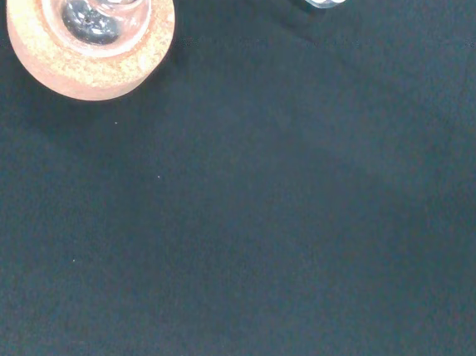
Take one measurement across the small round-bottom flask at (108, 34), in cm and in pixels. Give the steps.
Actual span ~ 7.7 cm
Endpoints: (9, 34), (172, 34)
Span in pixels = 172 - 9 = 163 px
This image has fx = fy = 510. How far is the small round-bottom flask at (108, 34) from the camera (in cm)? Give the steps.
Distance = focal length * actual span / span in pixels = 510 * 7.7 / 163 = 24.1 cm
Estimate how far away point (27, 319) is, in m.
0.244
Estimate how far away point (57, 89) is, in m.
0.253
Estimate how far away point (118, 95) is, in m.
0.266
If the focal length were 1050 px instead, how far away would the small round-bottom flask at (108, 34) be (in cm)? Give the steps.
Distance = focal length * actual span / span in pixels = 1050 * 7.7 / 163 = 49.6 cm
